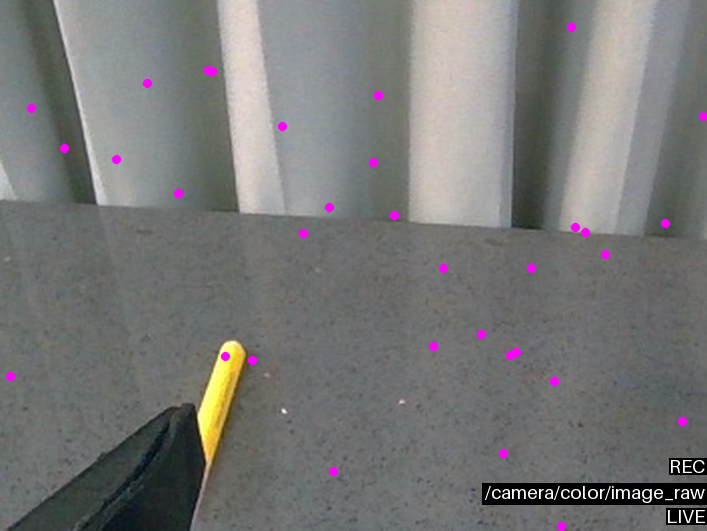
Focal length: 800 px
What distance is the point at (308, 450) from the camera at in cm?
approximately 44.4 cm
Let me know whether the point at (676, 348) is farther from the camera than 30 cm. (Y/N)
Y
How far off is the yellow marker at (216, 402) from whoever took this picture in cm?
approximately 46.2 cm
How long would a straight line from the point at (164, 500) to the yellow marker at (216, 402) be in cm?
approximately 37.9 cm
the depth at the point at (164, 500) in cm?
approximately 9.1 cm
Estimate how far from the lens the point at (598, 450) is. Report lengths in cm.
approximately 43.6 cm
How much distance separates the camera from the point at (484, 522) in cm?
approximately 39.7 cm
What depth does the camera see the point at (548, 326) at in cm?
approximately 54.1 cm
